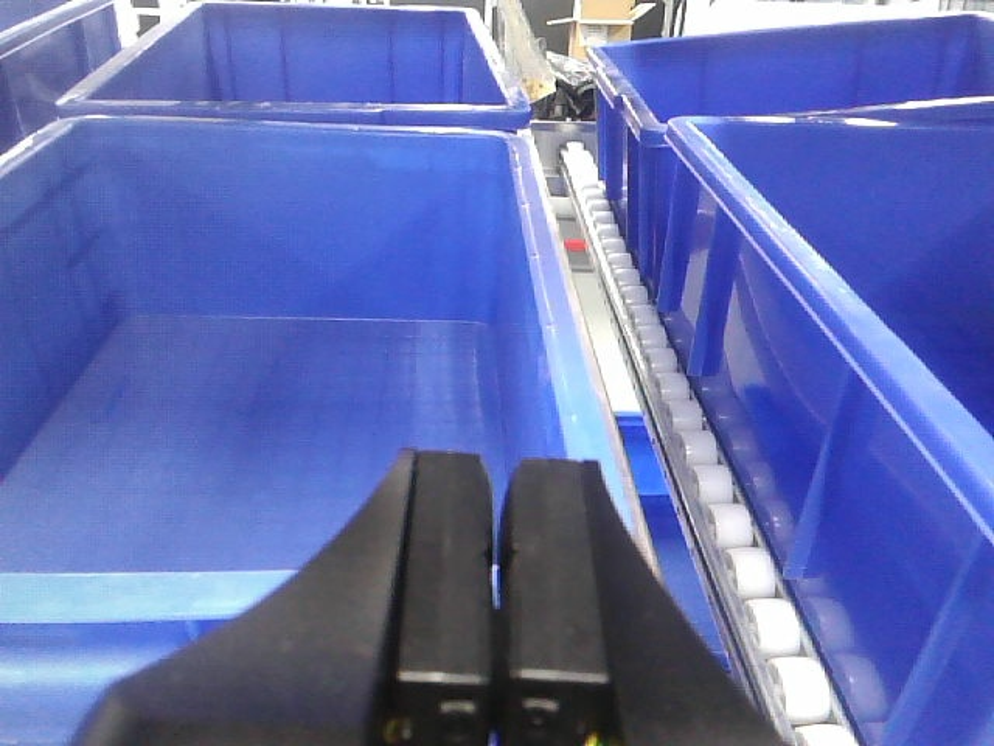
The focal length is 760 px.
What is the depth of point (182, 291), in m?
0.597
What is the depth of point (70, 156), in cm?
51.8
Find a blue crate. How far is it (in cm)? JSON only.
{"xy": [233, 61], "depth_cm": 98.1}
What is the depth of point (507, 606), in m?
0.087
